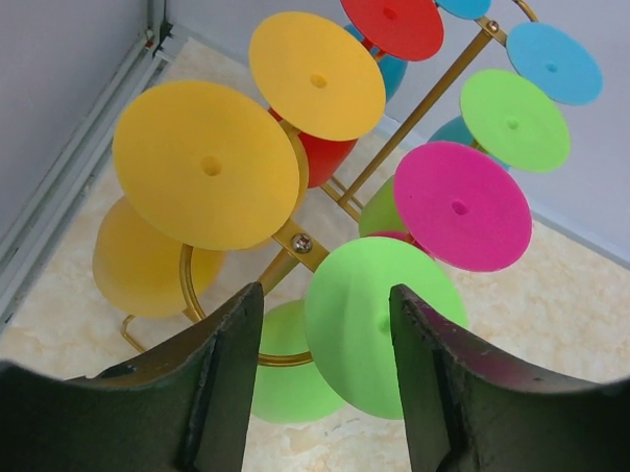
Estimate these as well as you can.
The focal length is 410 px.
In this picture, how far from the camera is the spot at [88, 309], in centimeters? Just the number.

43.2

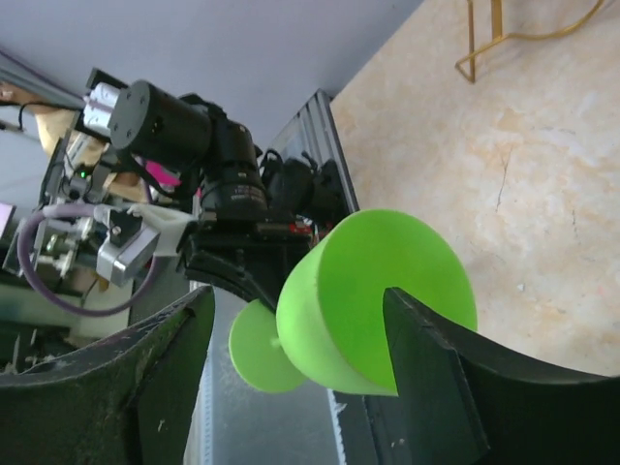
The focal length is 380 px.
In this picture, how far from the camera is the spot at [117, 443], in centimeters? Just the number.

6.7

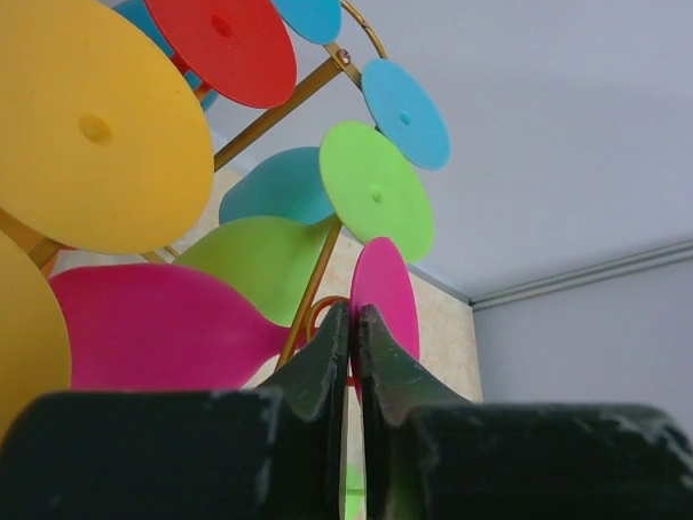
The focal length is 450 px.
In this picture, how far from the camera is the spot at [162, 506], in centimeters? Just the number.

3.0

